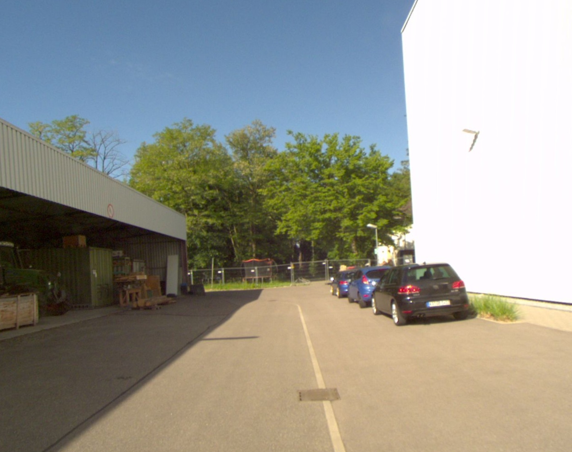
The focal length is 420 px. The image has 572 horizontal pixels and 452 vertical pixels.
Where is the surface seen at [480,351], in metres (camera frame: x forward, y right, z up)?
(7.00, 3.40, -2.20)

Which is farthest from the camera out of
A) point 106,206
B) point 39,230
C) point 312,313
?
point 39,230

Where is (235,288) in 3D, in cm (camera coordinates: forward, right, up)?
(3746, -463, -577)

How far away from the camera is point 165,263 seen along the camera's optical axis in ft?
97.5

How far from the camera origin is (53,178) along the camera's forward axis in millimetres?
13179

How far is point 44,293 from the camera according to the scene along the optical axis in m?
15.1

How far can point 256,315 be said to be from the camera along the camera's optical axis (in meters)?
15.2

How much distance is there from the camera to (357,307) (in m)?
16.3

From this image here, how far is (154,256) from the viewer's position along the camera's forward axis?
2978 centimetres

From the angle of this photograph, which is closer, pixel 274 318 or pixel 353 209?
pixel 274 318

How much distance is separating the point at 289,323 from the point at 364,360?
580 cm

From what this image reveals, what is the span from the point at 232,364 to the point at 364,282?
8.14 m

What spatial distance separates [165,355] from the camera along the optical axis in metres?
8.11

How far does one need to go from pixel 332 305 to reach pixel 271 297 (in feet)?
26.6

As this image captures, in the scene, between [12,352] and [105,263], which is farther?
[105,263]

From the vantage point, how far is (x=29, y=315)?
12.5 m

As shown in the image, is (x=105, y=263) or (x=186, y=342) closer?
(x=186, y=342)

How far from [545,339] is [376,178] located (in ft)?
114

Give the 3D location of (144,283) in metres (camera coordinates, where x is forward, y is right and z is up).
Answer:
(22.28, -7.68, -3.14)

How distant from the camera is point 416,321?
9332 mm

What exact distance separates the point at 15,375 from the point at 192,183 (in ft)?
116

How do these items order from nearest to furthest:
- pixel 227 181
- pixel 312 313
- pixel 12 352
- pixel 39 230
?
pixel 12 352, pixel 312 313, pixel 39 230, pixel 227 181

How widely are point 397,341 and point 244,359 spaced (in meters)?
3.33
